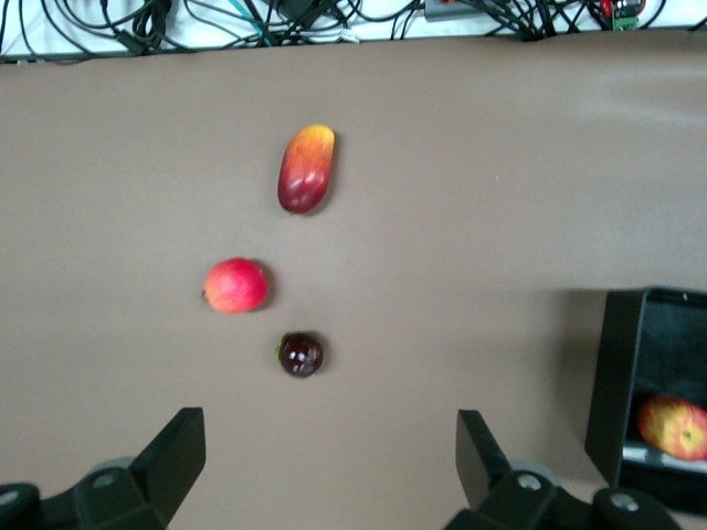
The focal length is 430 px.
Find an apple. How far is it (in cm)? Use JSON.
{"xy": [673, 427], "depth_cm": 48.4}
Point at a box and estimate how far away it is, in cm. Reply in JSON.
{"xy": [611, 374], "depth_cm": 50.9}
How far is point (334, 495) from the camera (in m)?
0.600
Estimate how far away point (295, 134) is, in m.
0.600
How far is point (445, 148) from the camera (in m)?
0.577
